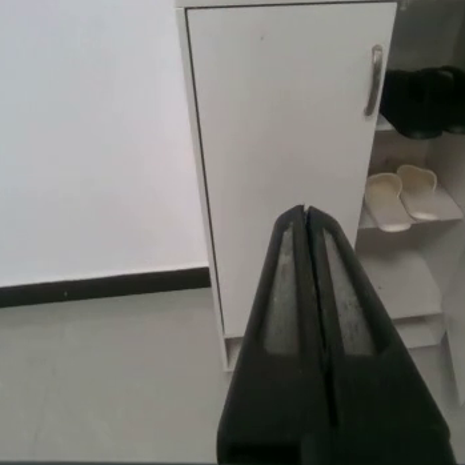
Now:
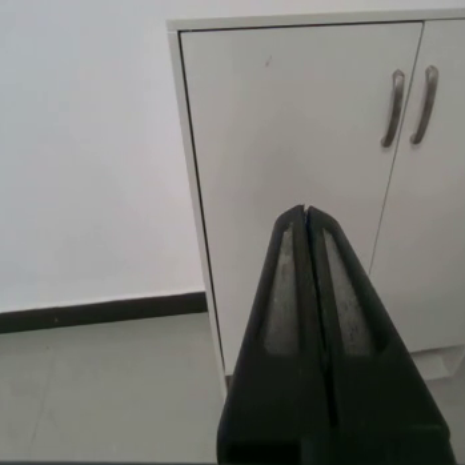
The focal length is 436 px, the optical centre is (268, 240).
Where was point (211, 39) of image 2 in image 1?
[214, 16]
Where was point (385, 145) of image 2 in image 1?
[367, 114]
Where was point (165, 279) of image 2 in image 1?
[169, 254]
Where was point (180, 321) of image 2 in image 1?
[183, 296]
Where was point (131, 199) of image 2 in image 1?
[138, 175]
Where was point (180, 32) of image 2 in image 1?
[186, 9]
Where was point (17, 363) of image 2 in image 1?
[31, 332]
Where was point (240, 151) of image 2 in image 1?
[239, 118]
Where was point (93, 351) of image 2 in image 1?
[102, 322]
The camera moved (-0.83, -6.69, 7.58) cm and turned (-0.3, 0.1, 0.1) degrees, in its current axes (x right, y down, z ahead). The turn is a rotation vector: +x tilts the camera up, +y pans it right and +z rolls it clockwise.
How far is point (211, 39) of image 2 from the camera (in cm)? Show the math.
Same point in image 1: (214, 16)
Lens distortion: small
Corrected for the turn = (214, 16) rotated by (0.3, -0.1, -0.1) degrees = (213, 13)
Shift in y = 13 - 39 = -26 px
Pixels from centre = 13 - 240 = -227 px
Depth = (focal length × move down - pixels from centre × move ahead) / shift = (436 × (-6.69) - (-227) × 7.58) / (-26) = (-2916.84 - (-1720.66)) / (-26) = -1196.18 / (-26) = 46.0 cm
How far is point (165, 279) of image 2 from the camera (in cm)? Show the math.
Same point in image 1: (169, 254)
Lens distortion: small
Corrected for the turn = (169, 254) rotated by (0.3, -0.1, -0.1) degrees = (168, 252)
Shift in y = 252 - 279 = -27 px
Pixels from centre = 252 - 240 = 12 px
Depth = (focal length × move down - pixels from centre × move ahead) / shift = (436 × (-6.69) - 12 × 7.58) / (-27) = (-2916.84 - 90.96) / (-27) = -3007.8 / (-27) = 111.4 cm
